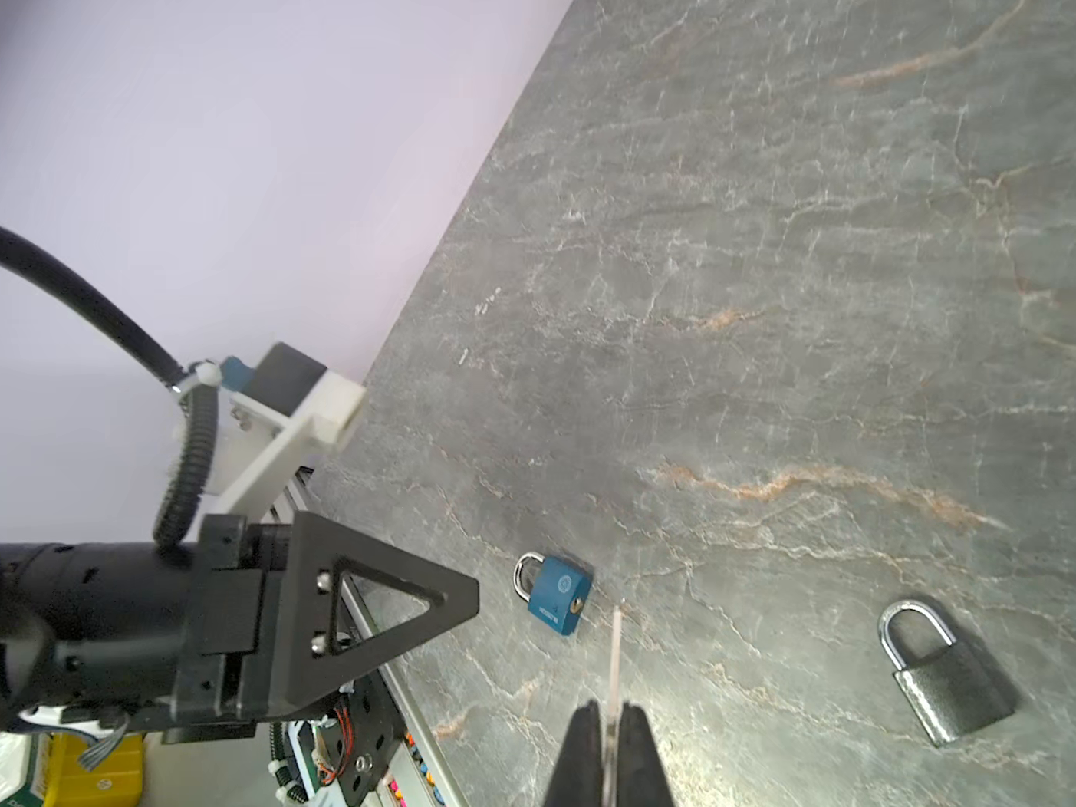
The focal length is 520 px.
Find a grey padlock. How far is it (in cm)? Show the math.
Position in the image: (951, 685)
Edges: (902, 689), (969, 648)
Apparent size = √((969 - 902)² + (689 - 648)²) = 79 px
Real size ≈ 3.0 cm
Depth = focal length × real size / apparent size = 520 × 3.0 / 79 = 19.7 cm
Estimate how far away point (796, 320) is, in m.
0.309
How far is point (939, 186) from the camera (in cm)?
28.4
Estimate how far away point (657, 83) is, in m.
0.462
